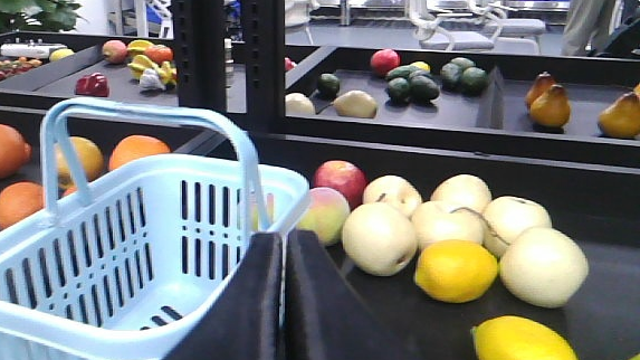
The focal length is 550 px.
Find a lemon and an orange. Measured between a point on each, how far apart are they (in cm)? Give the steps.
Lemon: at (522, 352), depth ≈ 44.7 cm
Orange: at (137, 145), depth ≈ 83.7 cm
Difference across the image ≈ 43.8 cm
Depth difference = 83.7 - 44.7 = 39.0 cm
Straight-line distance = sqrt(difference across the image^2 + depth difference^2) = sqrt(43.8^2 + 39.0^2) = 58.6 cm
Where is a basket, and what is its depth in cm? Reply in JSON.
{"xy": [83, 293], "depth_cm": 51.0}
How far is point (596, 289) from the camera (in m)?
0.620
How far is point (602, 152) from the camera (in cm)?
86.2
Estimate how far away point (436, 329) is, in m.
0.558
